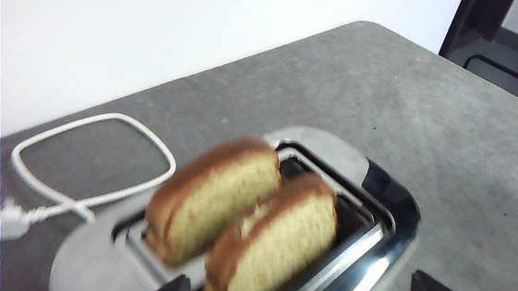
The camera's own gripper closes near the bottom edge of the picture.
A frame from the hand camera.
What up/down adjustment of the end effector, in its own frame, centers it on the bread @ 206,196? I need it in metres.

The gripper should go 0.030 m down.

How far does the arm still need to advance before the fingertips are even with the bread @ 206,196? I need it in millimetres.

141 mm or so.

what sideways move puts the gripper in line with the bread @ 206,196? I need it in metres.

Close to 0.062 m to the left.

